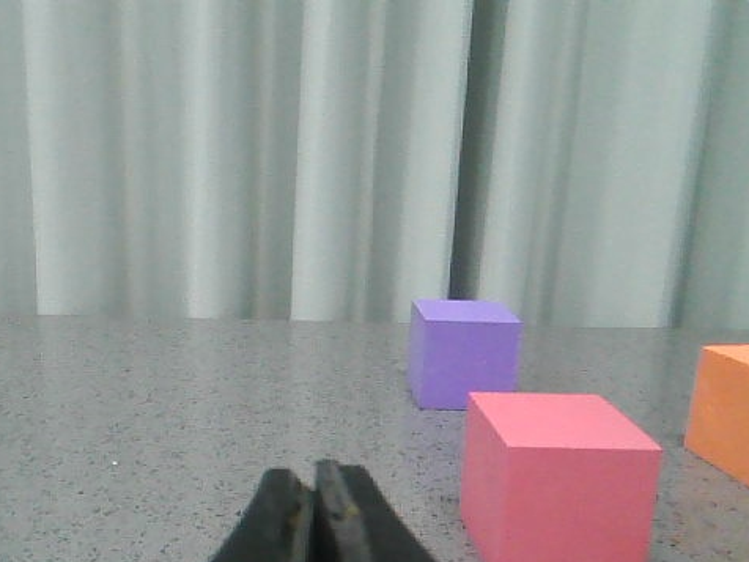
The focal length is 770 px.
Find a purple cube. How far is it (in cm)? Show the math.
Position in the image: (464, 339)
Endpoints: (462, 408), (466, 301)
Size in the image = √((466 - 462)² + (408 - 301)²) = 107 px
Physical size ≈ 7.2 cm
Depth = focal length · physical size / size in the image = 770 · 7.2 / 107 = 51.8 cm
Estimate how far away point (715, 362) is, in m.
0.425
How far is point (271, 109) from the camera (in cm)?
67.1
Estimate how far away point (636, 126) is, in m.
0.672
